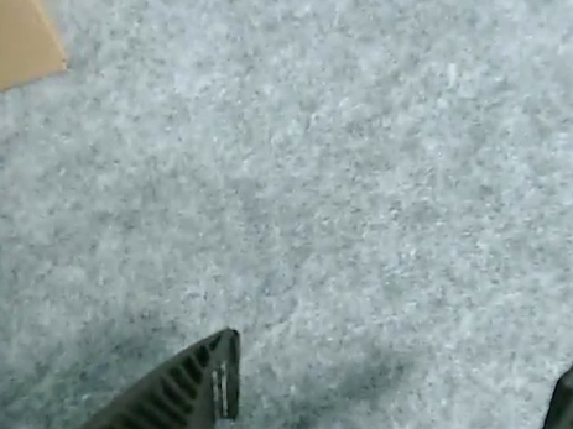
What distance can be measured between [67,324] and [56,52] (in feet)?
0.28

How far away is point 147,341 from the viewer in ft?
0.50

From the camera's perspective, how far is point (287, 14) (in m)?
0.19

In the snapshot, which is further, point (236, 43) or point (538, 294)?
point (236, 43)

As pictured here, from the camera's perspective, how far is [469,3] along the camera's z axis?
18.9 cm

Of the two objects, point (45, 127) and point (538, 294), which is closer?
point (538, 294)

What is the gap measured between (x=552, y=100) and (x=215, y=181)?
4.19 inches

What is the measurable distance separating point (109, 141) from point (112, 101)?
0.01 meters

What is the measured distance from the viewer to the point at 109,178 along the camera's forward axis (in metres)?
0.17

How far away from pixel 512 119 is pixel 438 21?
0.04 metres

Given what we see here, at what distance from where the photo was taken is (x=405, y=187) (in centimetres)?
16.7

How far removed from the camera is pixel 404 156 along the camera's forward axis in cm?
17.0

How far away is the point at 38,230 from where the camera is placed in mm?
165

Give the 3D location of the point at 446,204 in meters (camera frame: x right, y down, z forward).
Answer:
(0.047, -0.003, 0.164)

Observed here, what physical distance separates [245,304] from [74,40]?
0.11 m

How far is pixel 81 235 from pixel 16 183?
2.8 cm

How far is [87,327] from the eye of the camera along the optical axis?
6.10 inches

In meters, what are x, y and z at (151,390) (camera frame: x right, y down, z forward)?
(-0.024, 0.031, 0.097)

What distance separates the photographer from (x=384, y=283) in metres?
0.16

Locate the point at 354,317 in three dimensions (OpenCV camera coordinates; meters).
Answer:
(0.019, 0.029, 0.154)

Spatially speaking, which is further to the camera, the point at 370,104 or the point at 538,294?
the point at 370,104
